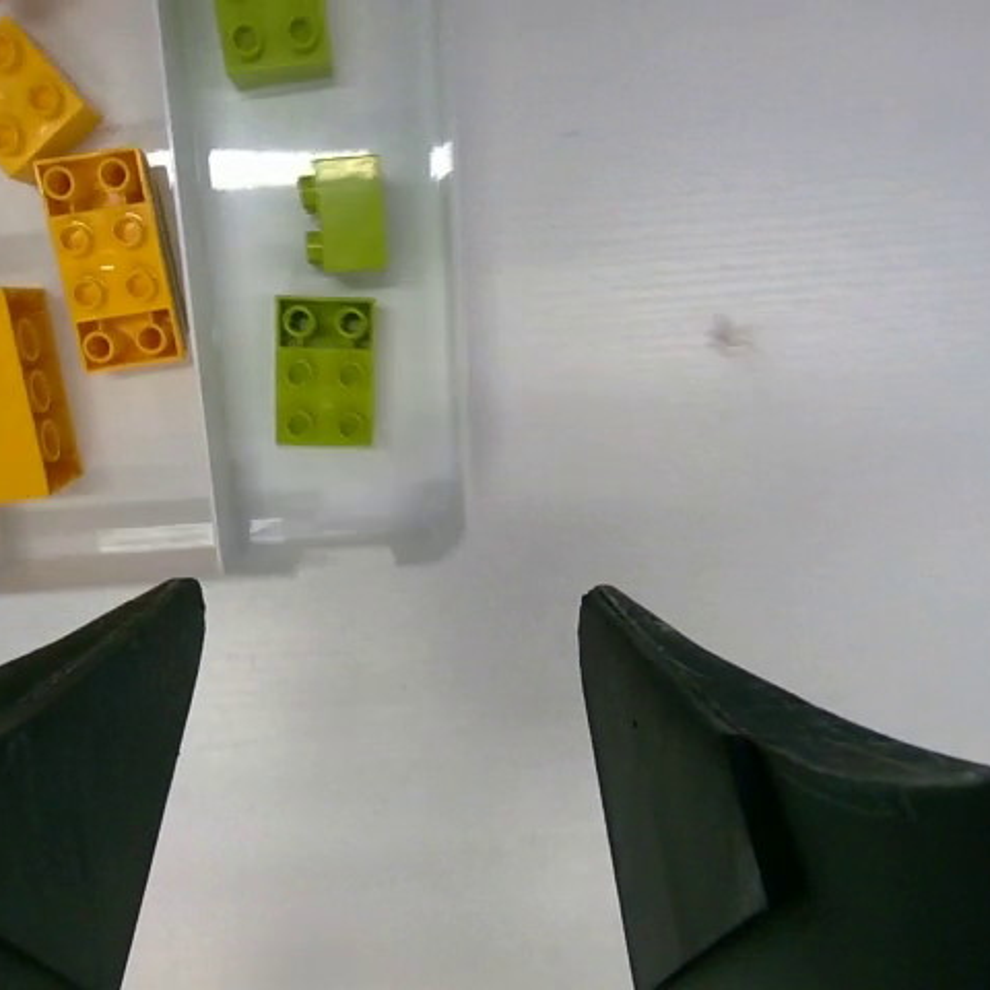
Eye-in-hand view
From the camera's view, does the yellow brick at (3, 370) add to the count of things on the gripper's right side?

no

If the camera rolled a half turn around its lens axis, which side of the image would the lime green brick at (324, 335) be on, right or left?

right

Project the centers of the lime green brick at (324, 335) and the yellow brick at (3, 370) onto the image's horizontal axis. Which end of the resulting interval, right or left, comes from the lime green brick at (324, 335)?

right

